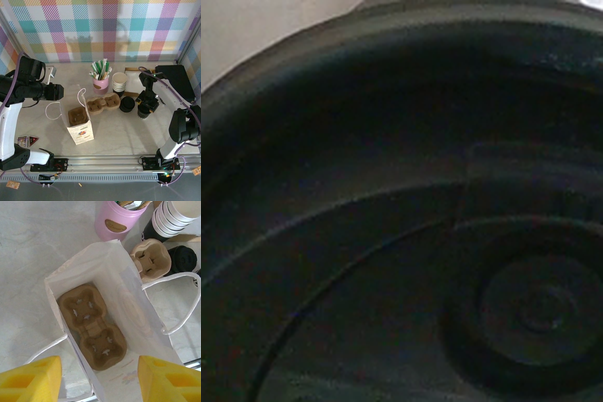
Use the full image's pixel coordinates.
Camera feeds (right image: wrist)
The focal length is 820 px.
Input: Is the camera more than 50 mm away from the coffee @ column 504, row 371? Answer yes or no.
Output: Yes.
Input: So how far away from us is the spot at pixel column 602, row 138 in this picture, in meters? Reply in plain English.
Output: The spot at pixel column 602, row 138 appears at a camera distance of 0.073 m.
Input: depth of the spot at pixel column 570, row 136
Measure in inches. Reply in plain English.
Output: Measured from the camera, the spot at pixel column 570, row 136 is 2.9 in away.
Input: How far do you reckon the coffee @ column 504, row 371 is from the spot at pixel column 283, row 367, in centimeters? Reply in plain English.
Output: The distance from the coffee @ column 504, row 371 to the spot at pixel column 283, row 367 is 2.1 cm.
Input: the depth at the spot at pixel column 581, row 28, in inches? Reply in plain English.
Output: The z-distance from the camera to the spot at pixel column 581, row 28 is 3.0 in.
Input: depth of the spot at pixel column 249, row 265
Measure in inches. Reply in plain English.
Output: The camera sees the spot at pixel column 249, row 265 at a depth of 2.8 in.
